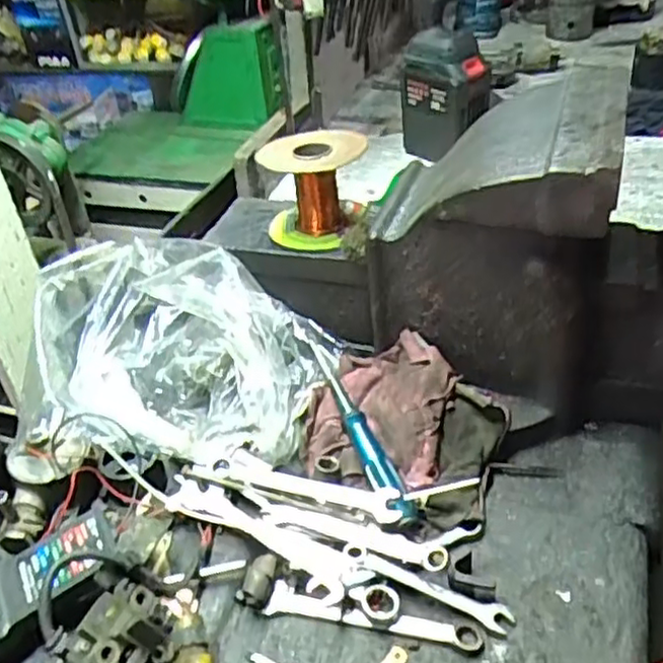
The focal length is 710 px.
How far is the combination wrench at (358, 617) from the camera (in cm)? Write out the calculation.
Edge pixels: (269, 596), (483, 637)
Actual span parallel to the image plane ≈ 15.8 cm
Apparent span = √((483 − 269)² + (637 − 596)²) = 218 px
Depth = focal length × actual span / apparent span = 710 × 15.8 / 218 = 51.5 cm
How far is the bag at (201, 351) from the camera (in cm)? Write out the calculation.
Edge pixels: (30, 353), (342, 351)
Actual span parallel to the image plane ≈ 28.3 cm
Apparent span = √((342 − 30)² + (353 − 351)²) = 312 px
Depth = focal length × actual span / apparent span = 710 × 28.3 / 312 = 64.4 cm
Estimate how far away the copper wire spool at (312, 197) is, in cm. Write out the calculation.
Edge pixels: (311, 130), (311, 251)
Actual span parallel to the image plane ≈ 11.1 cm
Apparent span = 251 − 130 = 121 px
Depth = focal length × actual span / apparent span = 710 × 11.1 / 121 = 65.1 cm
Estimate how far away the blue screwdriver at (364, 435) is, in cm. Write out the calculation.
Edge pixels: (310, 342), (413, 520)
Actual span parallel to the image plane ≈ 17.4 cm
Apparent span = √((413 − 310)² + (520 − 342)²) = 206 px
Depth = focal length × actual span / apparent span = 710 × 17.4 / 206 = 60.0 cm
